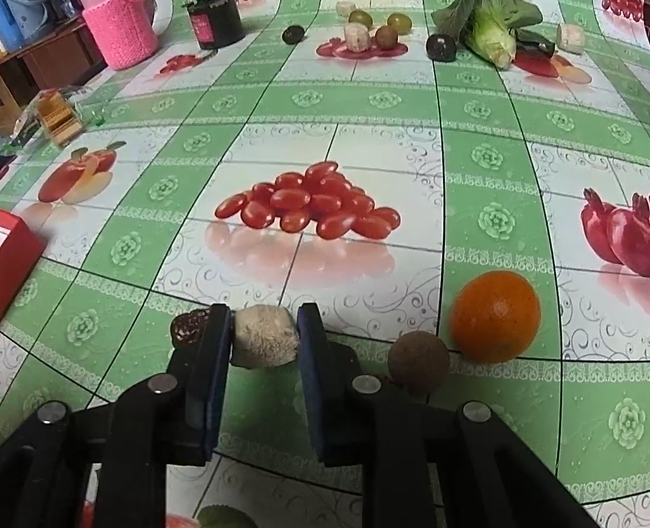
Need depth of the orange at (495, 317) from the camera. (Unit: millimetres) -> 113 millimetres from the camera.
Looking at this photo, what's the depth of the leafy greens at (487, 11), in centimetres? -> Estimated at 24.2 centimetres.
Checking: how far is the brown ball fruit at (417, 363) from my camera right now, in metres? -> I'd say 0.119 metres.
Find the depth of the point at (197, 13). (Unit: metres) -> Around 0.314 metres.
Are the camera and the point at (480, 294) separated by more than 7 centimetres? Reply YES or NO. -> YES
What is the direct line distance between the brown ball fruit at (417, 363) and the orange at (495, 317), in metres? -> ~0.030 metres
